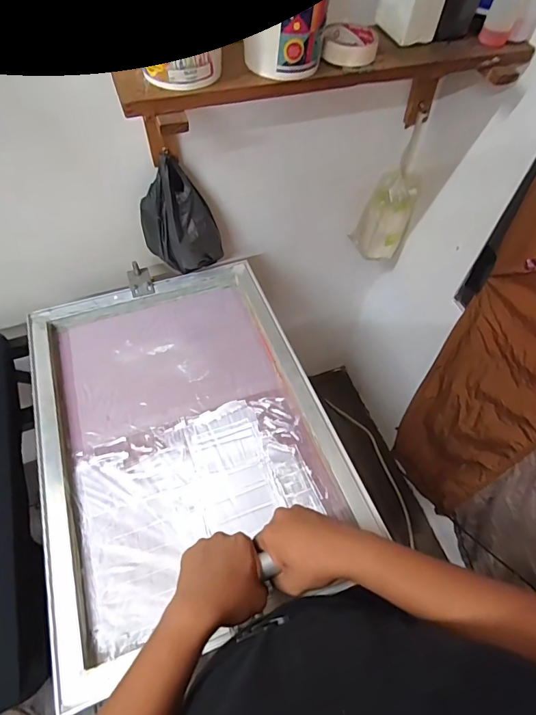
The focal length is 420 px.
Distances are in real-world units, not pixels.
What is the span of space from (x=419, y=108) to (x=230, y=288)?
546mm

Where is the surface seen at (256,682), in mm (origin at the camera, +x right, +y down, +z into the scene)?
(-9, 251, 324)

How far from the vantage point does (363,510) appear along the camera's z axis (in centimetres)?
63.2

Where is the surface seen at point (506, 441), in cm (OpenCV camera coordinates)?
(51.8, 18.4, 91.4)

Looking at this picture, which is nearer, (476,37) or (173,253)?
(476,37)

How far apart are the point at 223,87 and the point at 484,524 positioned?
115.3cm

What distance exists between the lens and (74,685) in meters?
0.506

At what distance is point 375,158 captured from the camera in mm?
1021

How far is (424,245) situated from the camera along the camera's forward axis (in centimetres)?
106.6

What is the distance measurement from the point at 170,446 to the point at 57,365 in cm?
28.5

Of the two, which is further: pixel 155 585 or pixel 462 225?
pixel 462 225

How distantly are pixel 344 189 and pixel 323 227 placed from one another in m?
0.133

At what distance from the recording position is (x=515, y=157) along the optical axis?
75.4 cm

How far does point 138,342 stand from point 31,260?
40.2 centimetres

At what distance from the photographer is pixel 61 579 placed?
575 mm

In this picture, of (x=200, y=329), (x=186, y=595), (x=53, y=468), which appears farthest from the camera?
(x=200, y=329)

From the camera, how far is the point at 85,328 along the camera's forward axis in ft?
2.752

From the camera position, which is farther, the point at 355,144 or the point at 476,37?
the point at 355,144

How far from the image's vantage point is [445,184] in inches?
37.18

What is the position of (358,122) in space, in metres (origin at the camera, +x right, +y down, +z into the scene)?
(0.212, -0.548, 0.982)

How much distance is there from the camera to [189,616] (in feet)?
1.324

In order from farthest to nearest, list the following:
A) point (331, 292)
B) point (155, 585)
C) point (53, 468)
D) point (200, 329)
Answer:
point (331, 292)
point (200, 329)
point (53, 468)
point (155, 585)

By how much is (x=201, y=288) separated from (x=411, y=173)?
579 millimetres
